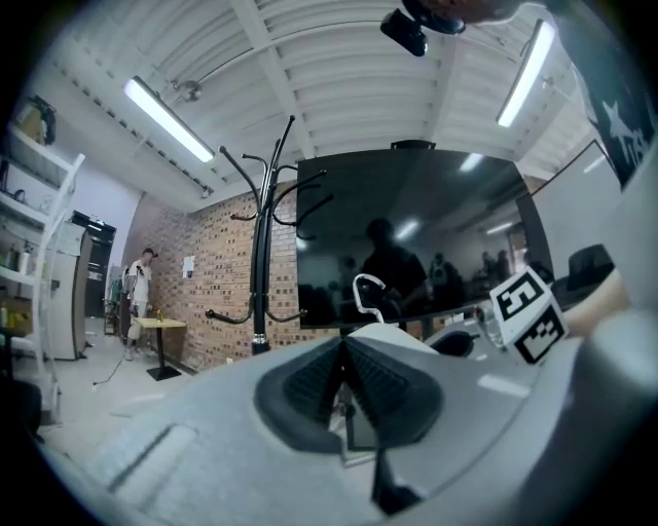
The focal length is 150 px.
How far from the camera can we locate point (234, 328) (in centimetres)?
133.1

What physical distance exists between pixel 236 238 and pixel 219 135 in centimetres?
125.1

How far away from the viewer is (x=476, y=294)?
1.264 ft

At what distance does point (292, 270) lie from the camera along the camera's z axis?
1.38m

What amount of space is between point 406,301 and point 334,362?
0.40 meters

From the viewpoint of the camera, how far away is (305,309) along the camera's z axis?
19.26 inches

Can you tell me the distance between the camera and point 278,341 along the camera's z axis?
4.093 feet

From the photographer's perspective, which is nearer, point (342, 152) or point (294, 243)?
point (294, 243)

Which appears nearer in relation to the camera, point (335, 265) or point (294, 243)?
point (335, 265)

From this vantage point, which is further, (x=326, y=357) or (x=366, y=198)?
(x=366, y=198)

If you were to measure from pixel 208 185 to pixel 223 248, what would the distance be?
4.092 feet

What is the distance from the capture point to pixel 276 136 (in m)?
1.40

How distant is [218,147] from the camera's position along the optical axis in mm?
1361

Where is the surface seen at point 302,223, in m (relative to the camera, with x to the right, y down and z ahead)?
(-0.117, -0.136, 0.548)

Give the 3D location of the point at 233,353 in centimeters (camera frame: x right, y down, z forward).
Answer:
(-102.4, 94.9, 126.7)

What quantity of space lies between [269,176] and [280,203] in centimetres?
119.3

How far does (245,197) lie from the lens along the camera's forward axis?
1.71 m

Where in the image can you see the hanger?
(396, 338)
